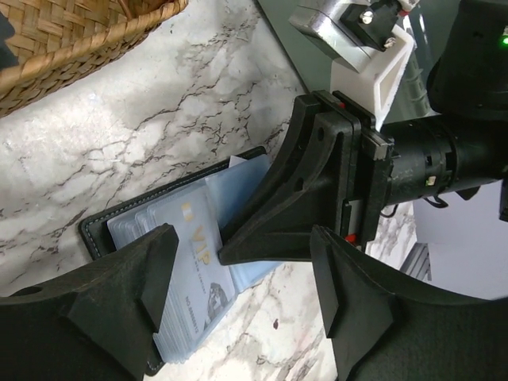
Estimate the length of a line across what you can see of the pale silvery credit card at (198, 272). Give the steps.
True span ≈ 8.8 cm
Opposite edges: (176, 196), (213, 321)
Apparent span = √((213 − 176)² + (321 − 196)²) = 130 px
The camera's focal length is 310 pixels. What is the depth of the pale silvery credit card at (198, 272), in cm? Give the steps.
Depth = focal length × true span ÷ apparent span = 310 × 8.8 ÷ 130 = 21.0 cm
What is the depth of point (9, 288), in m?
0.142
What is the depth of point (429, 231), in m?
0.657
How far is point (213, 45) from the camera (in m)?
0.233
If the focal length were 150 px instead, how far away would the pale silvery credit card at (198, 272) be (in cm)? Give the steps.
Depth = focal length × true span ÷ apparent span = 150 × 8.8 ÷ 130 = 10.2 cm
